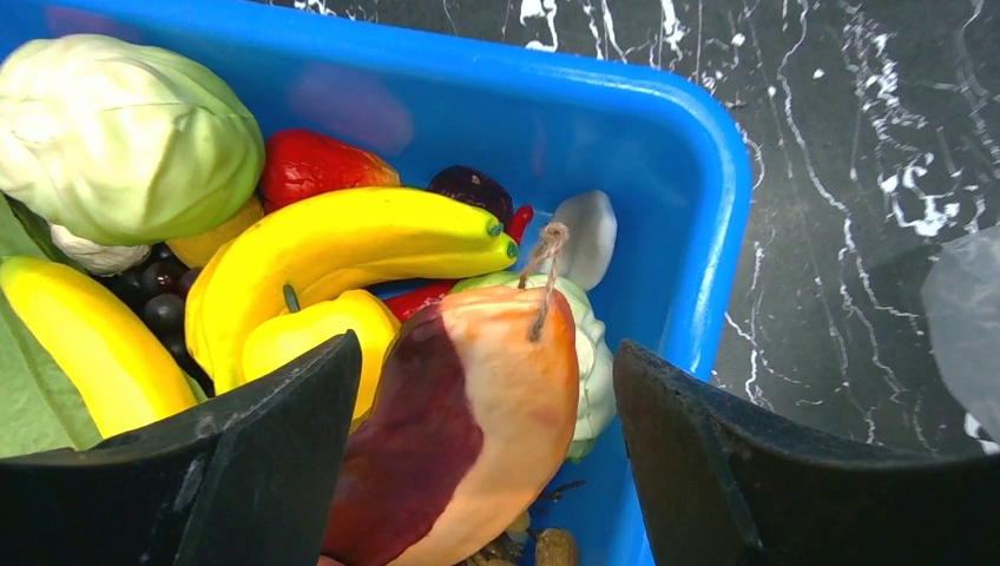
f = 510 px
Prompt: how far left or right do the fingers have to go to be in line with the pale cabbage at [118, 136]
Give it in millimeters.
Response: left 135 millimetres

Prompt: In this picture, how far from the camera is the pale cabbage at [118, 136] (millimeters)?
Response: 184 millimetres

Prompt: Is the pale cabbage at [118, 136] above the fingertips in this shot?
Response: yes

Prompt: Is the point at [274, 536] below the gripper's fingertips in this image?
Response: yes

